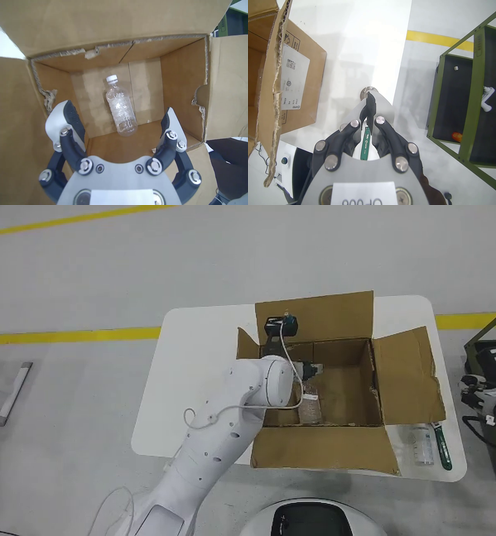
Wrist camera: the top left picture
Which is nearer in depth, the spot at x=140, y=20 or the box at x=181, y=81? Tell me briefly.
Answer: Looks like the spot at x=140, y=20.
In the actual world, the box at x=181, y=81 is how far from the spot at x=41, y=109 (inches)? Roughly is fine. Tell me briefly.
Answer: Somewhere around 12 in.
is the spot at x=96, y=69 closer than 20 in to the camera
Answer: Yes.
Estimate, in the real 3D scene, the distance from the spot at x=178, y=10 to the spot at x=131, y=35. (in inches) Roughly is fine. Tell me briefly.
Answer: About 3 in, straight-line.
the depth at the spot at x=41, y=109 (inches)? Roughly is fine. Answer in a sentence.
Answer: Its depth is about 5 in.
